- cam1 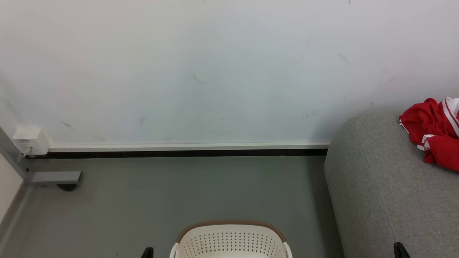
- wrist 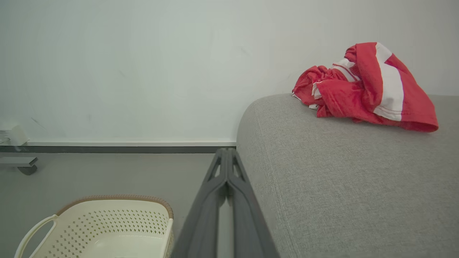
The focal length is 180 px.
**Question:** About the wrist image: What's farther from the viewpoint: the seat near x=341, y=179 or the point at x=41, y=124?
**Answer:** point at x=41, y=124

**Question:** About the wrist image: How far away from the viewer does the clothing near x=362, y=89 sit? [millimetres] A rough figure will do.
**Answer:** 309

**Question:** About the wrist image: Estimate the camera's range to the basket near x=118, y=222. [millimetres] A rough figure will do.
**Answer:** 463

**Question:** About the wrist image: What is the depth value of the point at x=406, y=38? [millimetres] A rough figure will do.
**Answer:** 534

